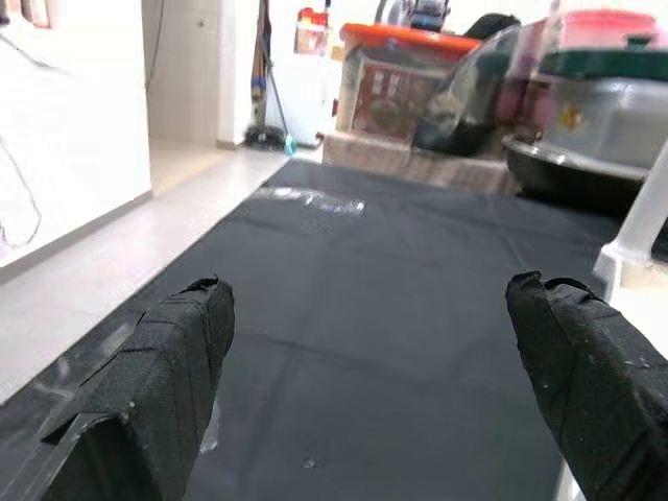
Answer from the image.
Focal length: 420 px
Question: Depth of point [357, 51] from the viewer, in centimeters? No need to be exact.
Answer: 105 centimeters

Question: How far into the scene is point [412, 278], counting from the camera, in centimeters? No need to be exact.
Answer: 45 centimeters

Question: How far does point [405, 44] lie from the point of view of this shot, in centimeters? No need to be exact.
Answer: 102 centimeters

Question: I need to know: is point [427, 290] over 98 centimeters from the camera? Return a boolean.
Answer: false

